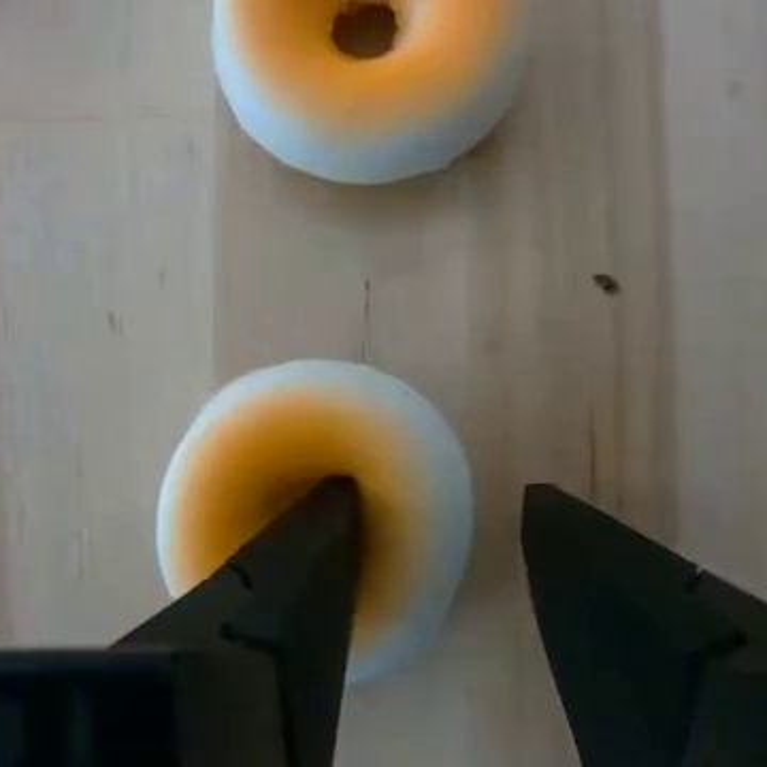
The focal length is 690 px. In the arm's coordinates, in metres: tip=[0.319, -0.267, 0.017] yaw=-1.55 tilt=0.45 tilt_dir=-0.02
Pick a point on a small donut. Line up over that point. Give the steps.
Small donut: at (367, 120)
Going straight down, the gripper lands at: (444, 511)
Gap right in the picture ≈ -0.012 m
Gap up in the picture ≈ 0.060 m
Picture right, in the arm's axes = (cos(yaw), sin(yaw)) = (cos(-1.55), sin(-1.55)) = (0.021, -1.000)
Picture up, in the arm's axes = (-sin(yaw), cos(yaw)) = (1.000, 0.021)
Move = gap right * picture right + gap up * picture up = -0.012 * (0.021, -1.000) + 0.060 * (1.000, 0.021) = (0.060, 0.013) m
New position = tip + move = (0.319, -0.267) + (0.060, 0.013) = (0.379, -0.254) m
Length of the move = sqrt(0.060^2 + 0.013^2) = 0.061 m
Lined up before moving (within 0.02 m)? 0.061 >= 0.02, so no
